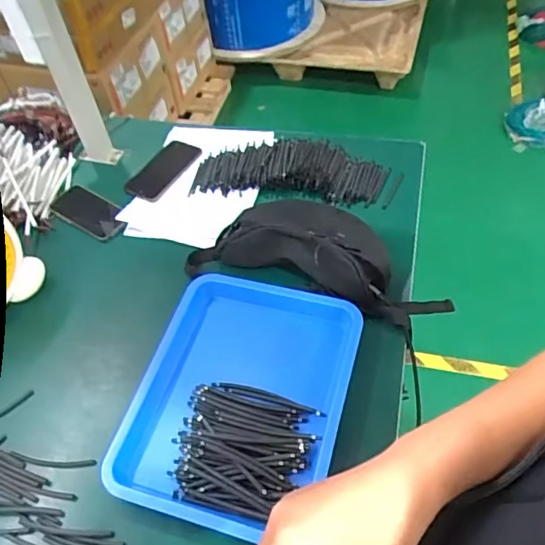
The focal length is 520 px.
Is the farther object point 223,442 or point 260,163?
point 260,163

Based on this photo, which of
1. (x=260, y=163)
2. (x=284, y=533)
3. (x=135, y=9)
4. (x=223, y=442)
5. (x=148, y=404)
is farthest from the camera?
(x=135, y=9)

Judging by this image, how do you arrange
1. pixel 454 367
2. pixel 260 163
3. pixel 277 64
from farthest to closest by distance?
1. pixel 277 64
2. pixel 454 367
3. pixel 260 163

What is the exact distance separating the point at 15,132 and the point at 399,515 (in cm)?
99.4

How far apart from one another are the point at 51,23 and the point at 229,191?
1.261ft

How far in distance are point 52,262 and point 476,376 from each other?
1173 mm

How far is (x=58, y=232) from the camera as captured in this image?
90.4 centimetres

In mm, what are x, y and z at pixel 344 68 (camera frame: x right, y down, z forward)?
(319, -900, 2290)

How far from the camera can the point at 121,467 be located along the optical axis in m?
0.646

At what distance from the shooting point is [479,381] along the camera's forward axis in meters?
1.484

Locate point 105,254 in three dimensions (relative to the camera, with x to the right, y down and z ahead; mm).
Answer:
(-286, -31, 885)

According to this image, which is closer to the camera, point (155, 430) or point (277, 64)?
point (155, 430)

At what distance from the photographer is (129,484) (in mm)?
631

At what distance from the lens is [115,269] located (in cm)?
87.2

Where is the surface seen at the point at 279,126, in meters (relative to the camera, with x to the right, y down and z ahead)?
(0.031, -0.688, 2.442)

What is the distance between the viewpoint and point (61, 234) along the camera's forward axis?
35.46 inches

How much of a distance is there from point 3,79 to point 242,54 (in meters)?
0.965

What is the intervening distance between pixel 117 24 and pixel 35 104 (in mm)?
722

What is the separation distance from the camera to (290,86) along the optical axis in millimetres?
2292

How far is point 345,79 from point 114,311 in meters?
1.792

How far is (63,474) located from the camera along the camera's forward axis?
0.659m

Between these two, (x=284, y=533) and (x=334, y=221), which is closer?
(x=284, y=533)

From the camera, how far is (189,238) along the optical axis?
89.3 centimetres
